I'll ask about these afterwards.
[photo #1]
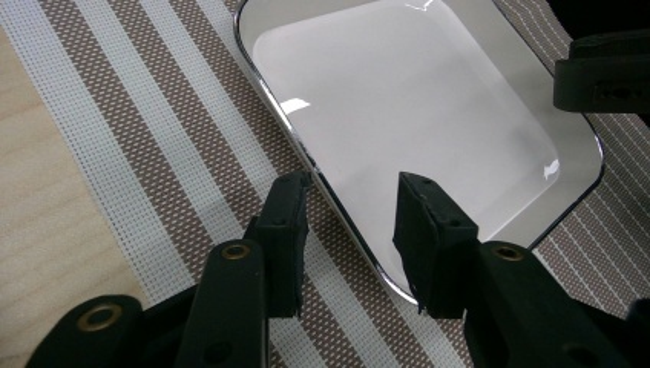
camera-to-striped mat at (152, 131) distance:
12.4 centimeters
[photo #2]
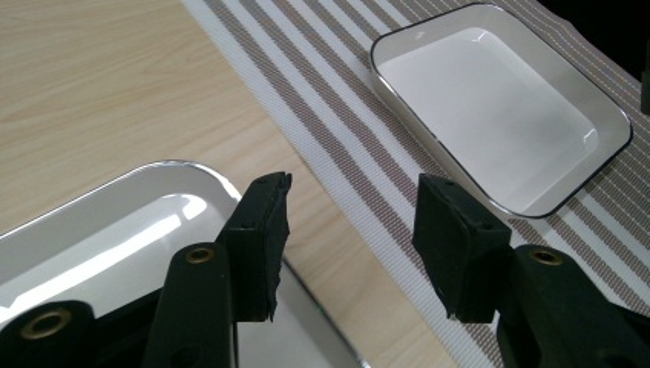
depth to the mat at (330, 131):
20.3 centimeters
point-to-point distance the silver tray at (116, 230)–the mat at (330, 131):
12.4 centimeters
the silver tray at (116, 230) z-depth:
15.0 centimeters
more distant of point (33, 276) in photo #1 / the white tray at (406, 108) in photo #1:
the white tray at (406, 108) in photo #1
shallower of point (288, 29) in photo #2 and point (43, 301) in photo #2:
point (43, 301) in photo #2
